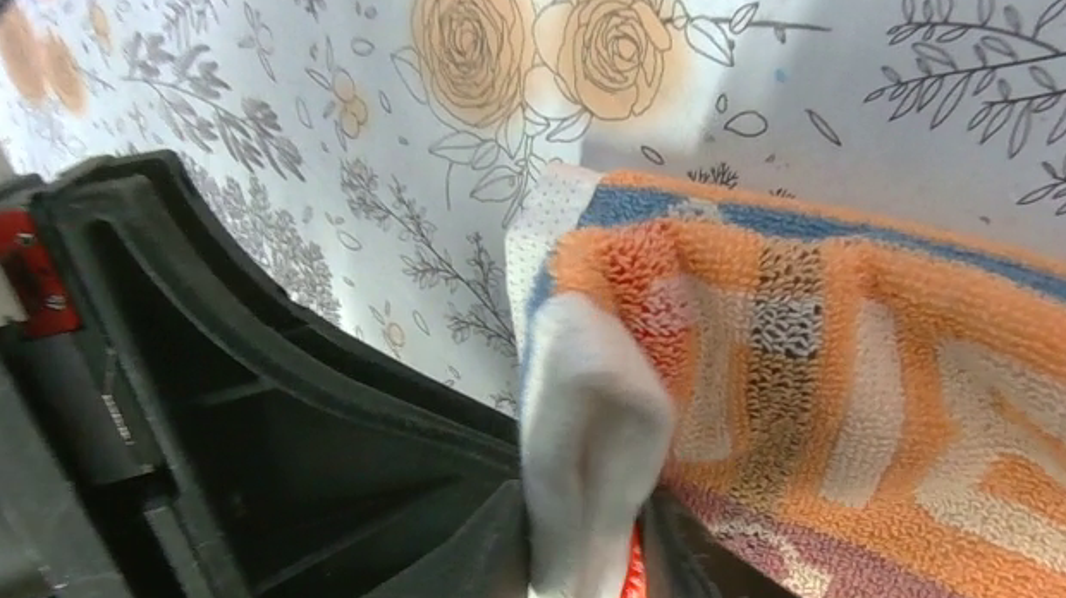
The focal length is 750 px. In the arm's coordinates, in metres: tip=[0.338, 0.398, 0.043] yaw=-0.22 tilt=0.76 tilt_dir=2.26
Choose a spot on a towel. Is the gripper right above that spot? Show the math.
Towel: at (977, 435)
Spot straight below the gripper: (587, 492)
Gap right in the picture ≈ 0.063 m
Gap up in the picture ≈ 0.024 m
Picture right, in the arm's axes = (cos(yaw), sin(yaw)) = (cos(-0.22), sin(-0.22)) = (0.976, -0.218)
Picture up, in the arm's axes = (-sin(yaw), cos(yaw)) = (0.218, 0.976)
Move = gap right × picture right + gap up × picture up = 0.063 × (0.976, -0.218) + 0.024 × (0.218, 0.976) = (0.067, 0.010) m
Goal = tip + move = (0.338, 0.398) + (0.067, 0.010) = (0.405, 0.408) m
Distance to move = √(0.067² + 0.010²) = 0.068 m
Lined up (within 0.02 m)? 0.068 ≥ 0.02, so no
